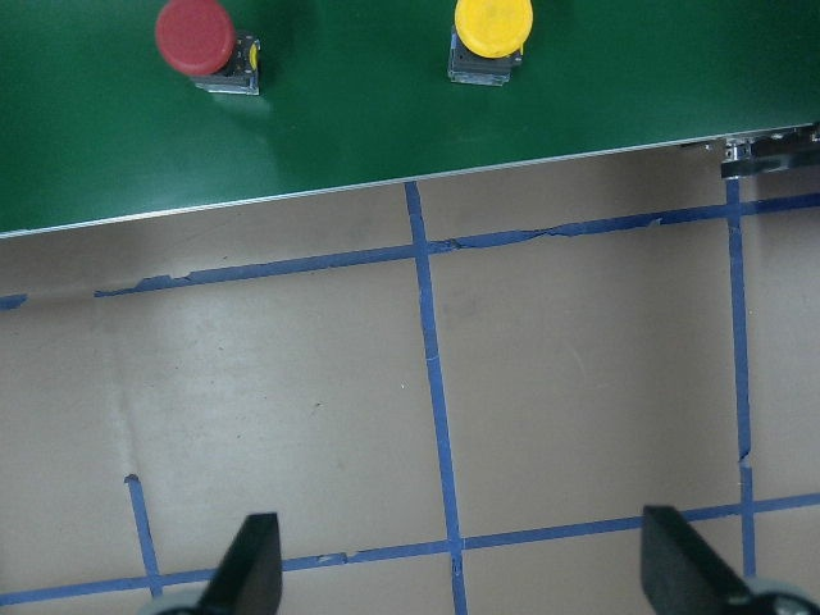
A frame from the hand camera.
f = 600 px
[request] Looking at this image, would you say the yellow button at (493, 28) sits more than 200 mm from the gripper's fingertips in a direct line?
[reply] Yes.
[request] Along the horizontal axis, is the red button at (195, 32) left of the end effector?
[reply] Yes.
